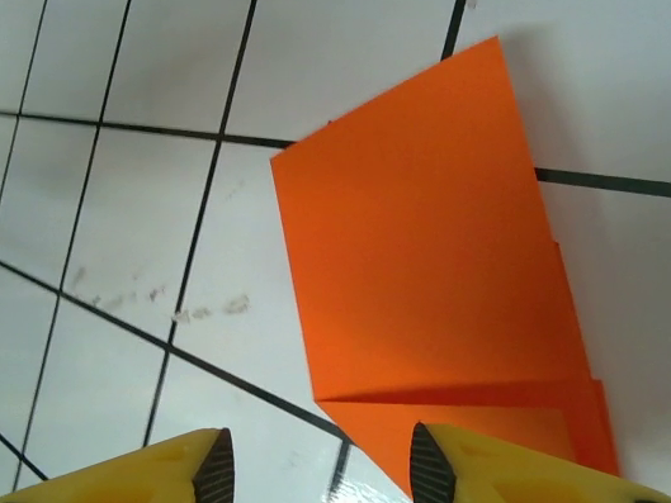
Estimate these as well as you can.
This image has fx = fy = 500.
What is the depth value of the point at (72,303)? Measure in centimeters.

roughly 27.3 cm

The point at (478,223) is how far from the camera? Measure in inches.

roughly 6.0 in

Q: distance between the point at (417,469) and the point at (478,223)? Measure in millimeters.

roughly 85 mm

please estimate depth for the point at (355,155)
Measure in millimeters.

roughly 182 mm

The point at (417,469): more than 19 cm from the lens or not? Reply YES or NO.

NO

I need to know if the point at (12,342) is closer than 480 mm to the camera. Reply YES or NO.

YES

